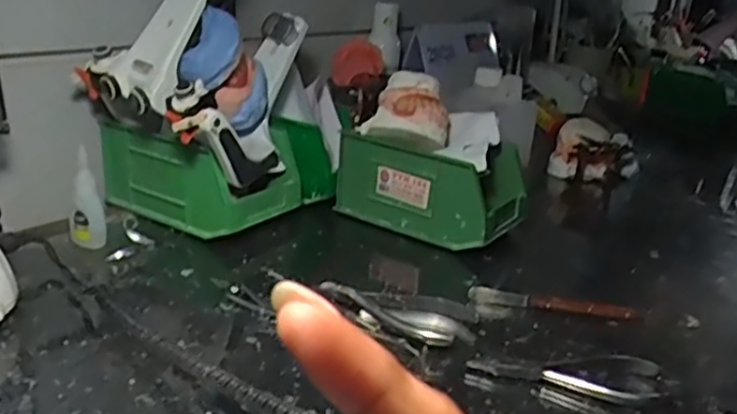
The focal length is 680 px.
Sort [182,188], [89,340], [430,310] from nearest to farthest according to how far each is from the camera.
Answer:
[89,340] < [430,310] < [182,188]

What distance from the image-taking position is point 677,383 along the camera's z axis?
44.9 cm

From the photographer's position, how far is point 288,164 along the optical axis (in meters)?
0.653

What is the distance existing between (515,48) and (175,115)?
794mm

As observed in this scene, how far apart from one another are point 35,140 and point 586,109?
3.240 feet

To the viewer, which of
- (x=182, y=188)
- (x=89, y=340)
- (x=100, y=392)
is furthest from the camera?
(x=182, y=188)

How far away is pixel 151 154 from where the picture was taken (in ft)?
2.033

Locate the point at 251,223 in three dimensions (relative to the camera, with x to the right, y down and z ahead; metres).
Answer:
(-0.105, 0.015, 0.609)

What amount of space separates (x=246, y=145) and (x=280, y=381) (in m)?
0.267

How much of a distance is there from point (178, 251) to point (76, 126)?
0.163 meters

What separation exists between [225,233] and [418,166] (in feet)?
0.608

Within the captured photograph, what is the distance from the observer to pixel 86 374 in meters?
0.416

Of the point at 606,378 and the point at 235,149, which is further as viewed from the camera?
the point at 235,149

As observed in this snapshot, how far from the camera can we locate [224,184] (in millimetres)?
576

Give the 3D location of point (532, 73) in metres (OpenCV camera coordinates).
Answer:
(0.322, -0.263, 1.341)

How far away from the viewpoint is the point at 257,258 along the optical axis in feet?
1.919

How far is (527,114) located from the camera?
0.864 metres

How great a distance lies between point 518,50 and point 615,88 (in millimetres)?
421

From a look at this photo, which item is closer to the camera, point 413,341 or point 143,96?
point 413,341

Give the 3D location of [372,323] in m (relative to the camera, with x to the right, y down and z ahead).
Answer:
(0.003, 0.084, 0.494)

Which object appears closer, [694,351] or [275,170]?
[694,351]

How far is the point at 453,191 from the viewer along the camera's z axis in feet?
2.010

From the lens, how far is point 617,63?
1457 mm
